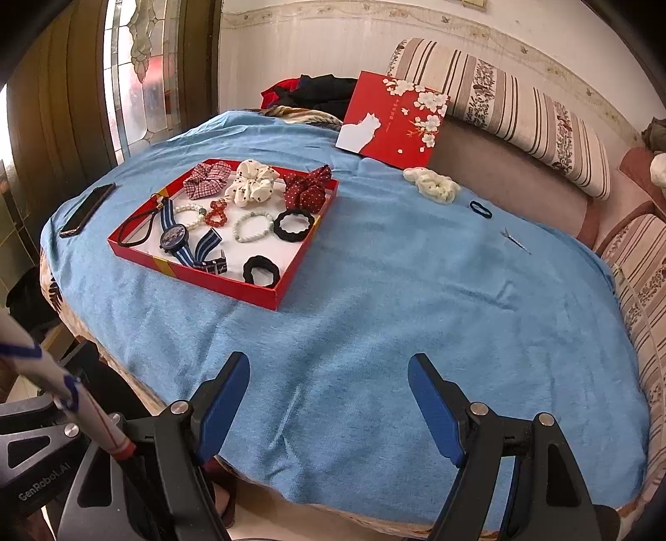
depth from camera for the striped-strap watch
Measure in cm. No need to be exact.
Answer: 27
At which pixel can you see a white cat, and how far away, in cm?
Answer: <360, 135>, 55 cm
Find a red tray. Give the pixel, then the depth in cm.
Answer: <216, 284>, 23 cm
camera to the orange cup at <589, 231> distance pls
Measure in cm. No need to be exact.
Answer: Not found.
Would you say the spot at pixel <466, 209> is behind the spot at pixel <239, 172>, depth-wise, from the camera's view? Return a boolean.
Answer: True
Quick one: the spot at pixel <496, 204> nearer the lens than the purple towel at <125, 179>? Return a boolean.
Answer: Purple towel not found.
